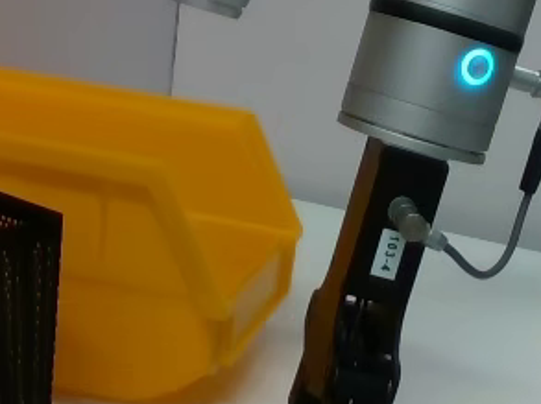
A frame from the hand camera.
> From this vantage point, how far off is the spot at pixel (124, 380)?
approx. 51.6 centimeters
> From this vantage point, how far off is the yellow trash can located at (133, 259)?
approx. 49.4 centimeters
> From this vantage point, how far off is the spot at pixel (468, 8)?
approx. 36.5 centimeters
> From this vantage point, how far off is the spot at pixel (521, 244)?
approx. 87.7 centimeters
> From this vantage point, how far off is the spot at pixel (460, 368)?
approx. 60.8 centimeters
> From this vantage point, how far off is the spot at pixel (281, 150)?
approx. 91.8 centimeters
